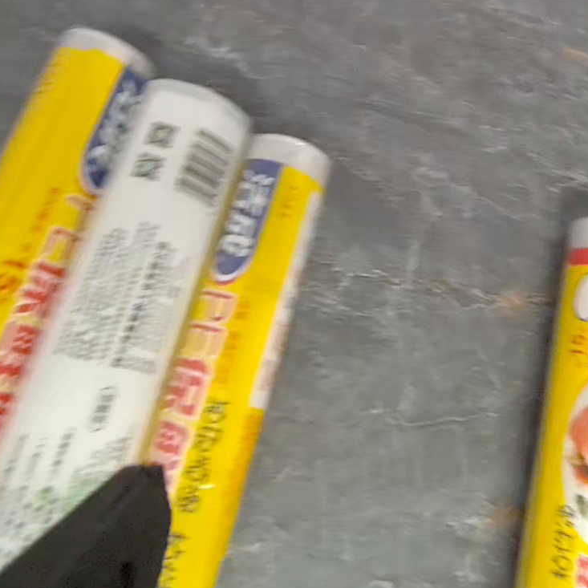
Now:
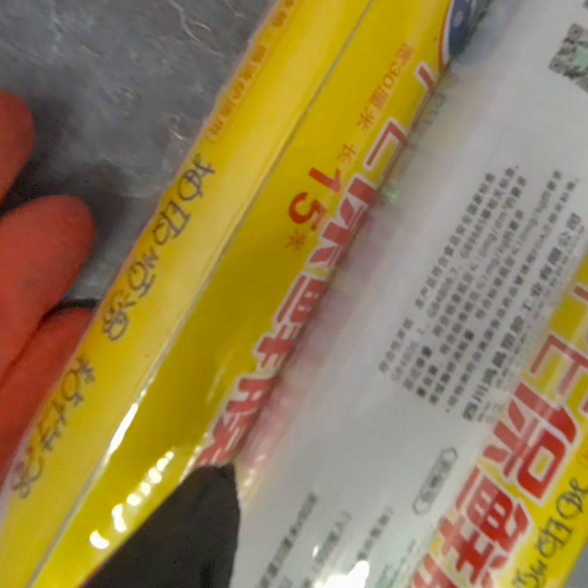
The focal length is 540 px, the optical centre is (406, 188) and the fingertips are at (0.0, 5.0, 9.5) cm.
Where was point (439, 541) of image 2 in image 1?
[126, 456]
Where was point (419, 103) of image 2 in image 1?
[78, 215]
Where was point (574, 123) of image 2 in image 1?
[148, 197]
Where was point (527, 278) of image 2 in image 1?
[138, 280]
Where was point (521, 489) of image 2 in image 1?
[180, 415]
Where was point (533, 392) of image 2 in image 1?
[182, 358]
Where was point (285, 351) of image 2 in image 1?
[12, 373]
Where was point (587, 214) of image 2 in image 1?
[176, 241]
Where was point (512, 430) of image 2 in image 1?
[173, 384]
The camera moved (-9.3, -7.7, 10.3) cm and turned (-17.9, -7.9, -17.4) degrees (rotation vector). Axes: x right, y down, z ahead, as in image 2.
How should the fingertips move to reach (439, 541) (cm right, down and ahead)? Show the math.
Same point in image 1: (126, 456)
Lens distortion: small
Corrected for the turn = (126, 456) rotated by (17.9, 7.9, 17.4) degrees = (196, 191)
Shift in y = 191 - 541 = -350 px
Pixels from centre = 191 - 188 = 3 px
Depth = (focal length · move down - pixels from centre · move ahead) / shift = (540 · (-7.7) - 3 · 10.3) / (-350) = (-4158 - 30.9) / (-350) = -4188.9 / (-350) = 12.0 cm
Right of the camera ≈ 0.7 cm
Down from the camera ≈ 7.4 cm
From the fingertips = (right, down, depth) - fingertips = (0.7, 7.4, 12.0) - (0.0, 5.0, 9.5) = (0.7, 2.4, 2.5) cm
Between the fingers? no
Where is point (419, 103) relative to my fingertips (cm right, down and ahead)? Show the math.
Same point in image 1: (78, 215)
Lens distortion: small
Corrected for the turn = (78, 215) rotated by (17.9, 7.9, 17.4) degrees = (188, -40)
Shift in x = 188 - 419 = -231 px
Pixels from centre = 188 - 406 = -218 px
Depth = (focal length · move right - pixels from centre · move ahead) / shift = (540 · (-9.3) - (-218) · 10.3) / (-231) = (-5022 - (-2245.4)) / (-231) = -2776.6 / (-231) = 12.0 cm
Right of the camera = (x - centre x) · depth / focal length = (419 - 406) · 12.0 / 540 = 0.3 cm
Down from the camera = (y - centre y) · depth / focal length = (103 - 188) · 12.0 / 540 = -1.9 cm
From the fingertips = (right, down, depth) - fingertips = (0.3, -1.9, 12.0) - (0.0, 5.0, 9.5) = (0.3, -6.9, 2.5) cm
Between the fingers? no
